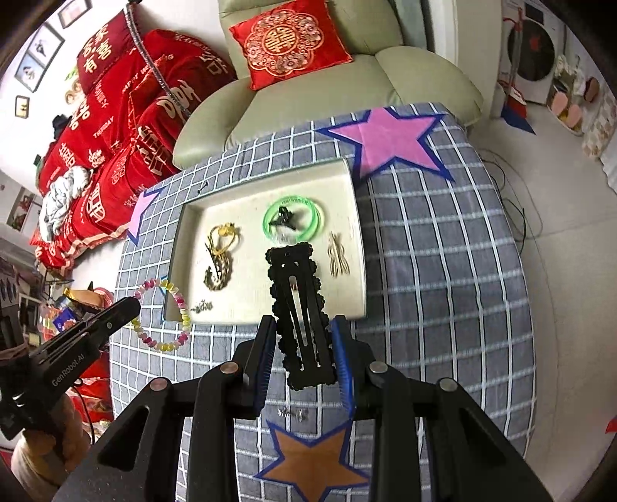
dist the black hair clip at (303, 309) to the point at (190, 410) in cm? Tell me briefly.
approx 7.3 cm

Which one's nearer, the point at (190, 410) or the black hair clip at (303, 309)? Tell me briefly.
the point at (190, 410)

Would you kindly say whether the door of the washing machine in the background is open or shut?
It looks shut.

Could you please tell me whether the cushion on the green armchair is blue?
No, it isn't.

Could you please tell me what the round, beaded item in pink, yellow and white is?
It looks like a beaded bracelet.

Measure how much further back the point at (240, 286) is relative to the point at (425, 204). I need it in cm. Tell me briefly.
4.3 cm behind.

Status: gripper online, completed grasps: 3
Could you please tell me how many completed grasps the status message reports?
The status message reports 3 completed grasps.

